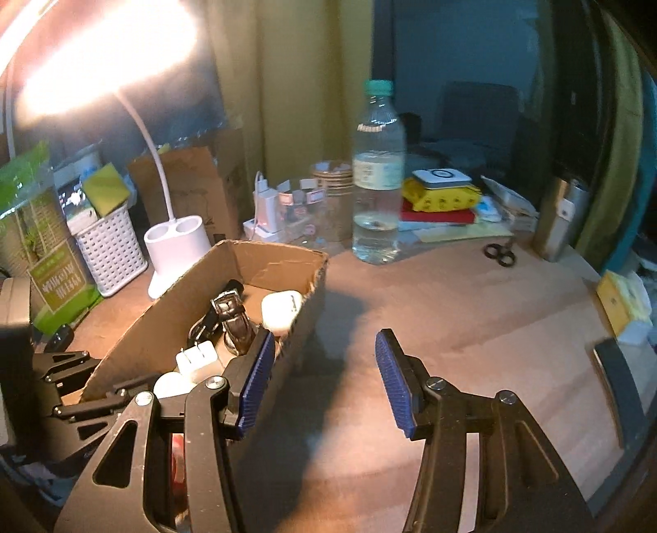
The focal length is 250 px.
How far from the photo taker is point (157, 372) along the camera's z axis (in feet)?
0.612

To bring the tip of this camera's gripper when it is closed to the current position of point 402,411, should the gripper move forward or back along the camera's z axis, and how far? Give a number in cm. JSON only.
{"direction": "back", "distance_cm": 5.8}

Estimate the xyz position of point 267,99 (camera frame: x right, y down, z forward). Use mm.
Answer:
(-94, -283, 346)

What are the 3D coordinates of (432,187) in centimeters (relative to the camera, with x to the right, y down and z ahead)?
(17.0, -12.8, 35.9)

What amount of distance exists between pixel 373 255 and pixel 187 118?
381mm

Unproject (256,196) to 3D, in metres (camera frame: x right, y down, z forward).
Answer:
(-0.100, -0.106, 0.351)

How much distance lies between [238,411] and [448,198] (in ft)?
1.355

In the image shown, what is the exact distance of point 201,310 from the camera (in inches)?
9.56

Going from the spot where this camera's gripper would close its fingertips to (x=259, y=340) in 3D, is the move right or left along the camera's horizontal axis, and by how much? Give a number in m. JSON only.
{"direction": "left", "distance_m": 0.030}

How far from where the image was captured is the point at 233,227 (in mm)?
372

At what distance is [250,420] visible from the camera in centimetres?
7.0

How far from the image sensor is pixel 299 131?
38.5cm

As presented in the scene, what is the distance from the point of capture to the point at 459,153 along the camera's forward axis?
53.8cm

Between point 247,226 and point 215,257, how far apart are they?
138 millimetres

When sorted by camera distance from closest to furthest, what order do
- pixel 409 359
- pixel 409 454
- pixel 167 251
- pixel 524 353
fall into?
pixel 409 359, pixel 409 454, pixel 524 353, pixel 167 251

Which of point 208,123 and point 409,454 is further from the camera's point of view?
point 208,123

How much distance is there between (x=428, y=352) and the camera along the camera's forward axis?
0.224 m

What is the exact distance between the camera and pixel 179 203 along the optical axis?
33.3 centimetres

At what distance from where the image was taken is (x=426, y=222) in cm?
40.0

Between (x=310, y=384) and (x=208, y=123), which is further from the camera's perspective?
(x=208, y=123)

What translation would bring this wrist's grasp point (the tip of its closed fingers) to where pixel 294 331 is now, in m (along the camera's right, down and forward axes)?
(-0.024, 0.011, 0.057)

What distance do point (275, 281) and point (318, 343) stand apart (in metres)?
0.091

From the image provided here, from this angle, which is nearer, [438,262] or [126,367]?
[126,367]

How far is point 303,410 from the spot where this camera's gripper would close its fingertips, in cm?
10.0

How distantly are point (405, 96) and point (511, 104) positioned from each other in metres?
0.396

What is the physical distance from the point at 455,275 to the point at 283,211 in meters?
0.242

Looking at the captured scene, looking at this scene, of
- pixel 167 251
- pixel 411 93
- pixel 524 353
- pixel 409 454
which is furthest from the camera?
pixel 411 93
